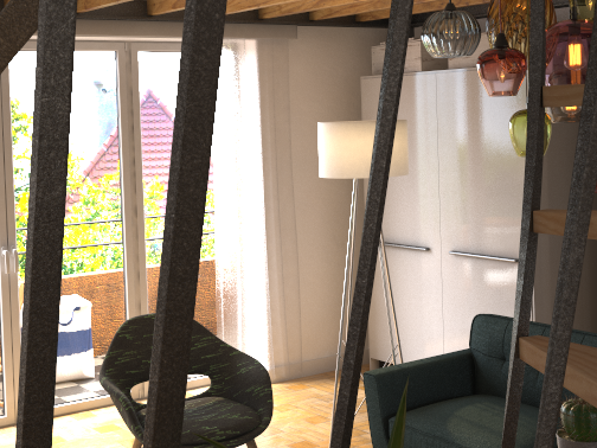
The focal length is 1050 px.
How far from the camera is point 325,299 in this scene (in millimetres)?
7218

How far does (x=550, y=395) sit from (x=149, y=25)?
5.54m

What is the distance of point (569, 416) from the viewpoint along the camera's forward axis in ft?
10.3

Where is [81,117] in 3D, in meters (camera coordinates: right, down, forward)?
(-1.32, -0.65, 6.36)

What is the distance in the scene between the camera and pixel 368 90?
693 cm

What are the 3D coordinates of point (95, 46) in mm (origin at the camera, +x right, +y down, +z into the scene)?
(-1241, -1082, 6369)

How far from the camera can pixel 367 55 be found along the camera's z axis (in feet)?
23.9

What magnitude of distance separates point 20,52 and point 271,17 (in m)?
1.54

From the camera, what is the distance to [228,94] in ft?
21.7

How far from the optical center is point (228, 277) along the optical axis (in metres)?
6.71

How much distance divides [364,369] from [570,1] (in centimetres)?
449

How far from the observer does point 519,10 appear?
320 centimetres

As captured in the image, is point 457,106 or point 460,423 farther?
point 457,106

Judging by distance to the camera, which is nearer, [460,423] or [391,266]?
[460,423]

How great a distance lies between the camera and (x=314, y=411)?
630 centimetres

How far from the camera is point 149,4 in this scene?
615 centimetres

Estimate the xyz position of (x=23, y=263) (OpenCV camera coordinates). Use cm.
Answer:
(-162, 23, 623)

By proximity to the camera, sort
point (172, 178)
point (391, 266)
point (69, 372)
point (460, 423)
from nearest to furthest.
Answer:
1. point (172, 178)
2. point (460, 423)
3. point (69, 372)
4. point (391, 266)

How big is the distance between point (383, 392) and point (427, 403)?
26 cm

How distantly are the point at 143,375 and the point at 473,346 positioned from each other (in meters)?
1.56

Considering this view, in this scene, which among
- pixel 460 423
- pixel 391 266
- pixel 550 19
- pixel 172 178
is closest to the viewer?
pixel 172 178

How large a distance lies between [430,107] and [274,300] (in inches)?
64.4

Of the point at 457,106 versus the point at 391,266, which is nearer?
the point at 457,106
